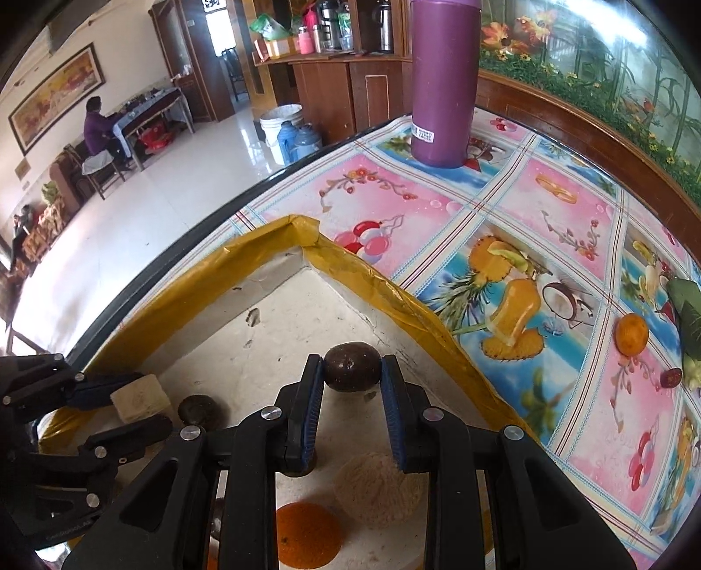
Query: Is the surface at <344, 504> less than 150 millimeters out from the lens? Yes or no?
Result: yes
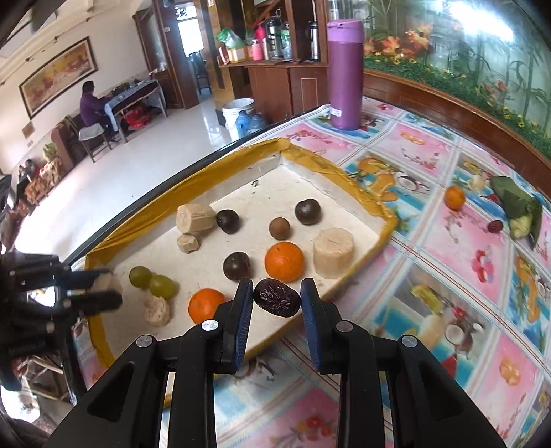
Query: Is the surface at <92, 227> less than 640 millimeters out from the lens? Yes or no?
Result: no
